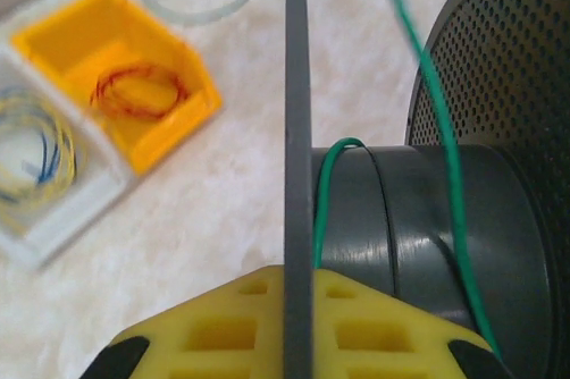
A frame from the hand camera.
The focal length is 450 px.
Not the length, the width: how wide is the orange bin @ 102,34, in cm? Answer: 11.9 centimeters
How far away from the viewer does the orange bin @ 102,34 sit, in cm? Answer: 51.8 centimeters
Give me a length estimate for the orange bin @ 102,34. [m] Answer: 0.184 meters
